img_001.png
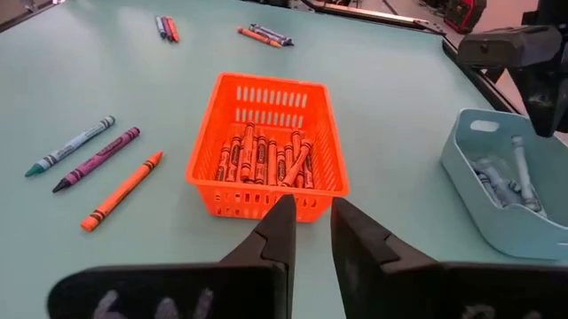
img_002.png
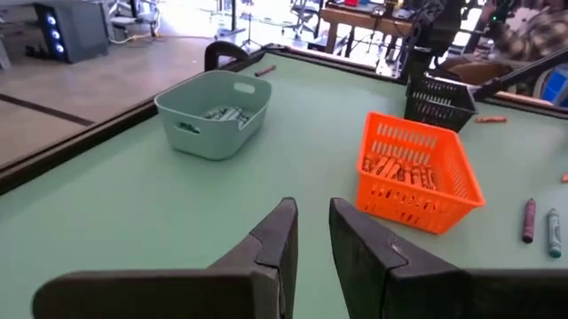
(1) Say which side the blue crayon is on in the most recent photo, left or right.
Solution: right
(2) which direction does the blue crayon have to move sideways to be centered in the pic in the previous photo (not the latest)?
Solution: right
